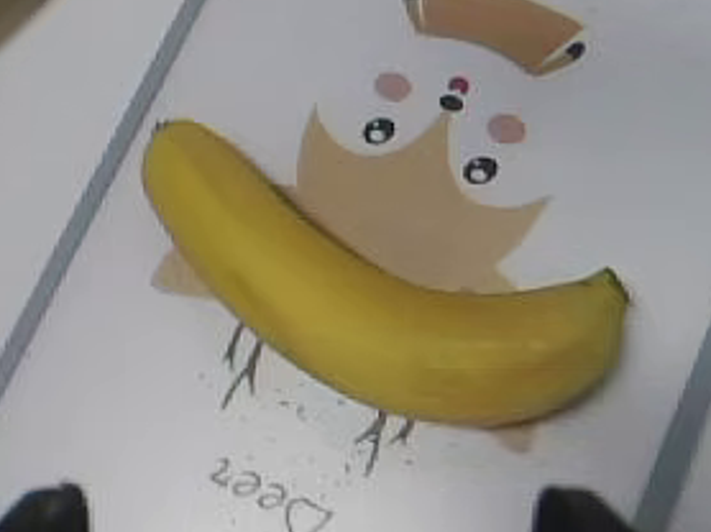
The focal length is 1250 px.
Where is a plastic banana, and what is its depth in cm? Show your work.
Pixel: (438, 356)
Opposite edges: (162, 221), (603, 378)
Span in pixels = sqrt((603 - 162)^2 + (378 - 221)^2) = 468 px
Real span ≈ 14.2 cm
Depth = focal length * real span / span in pixels = 1250 * 14.2 / 468 = 37.9 cm
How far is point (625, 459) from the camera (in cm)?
38.0
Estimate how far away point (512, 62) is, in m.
0.42
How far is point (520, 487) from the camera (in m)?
0.39
